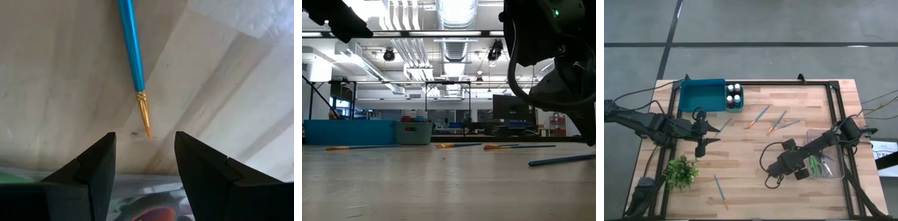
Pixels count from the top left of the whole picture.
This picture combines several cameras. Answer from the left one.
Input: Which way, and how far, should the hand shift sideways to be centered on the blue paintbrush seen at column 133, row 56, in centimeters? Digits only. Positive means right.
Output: -1.0
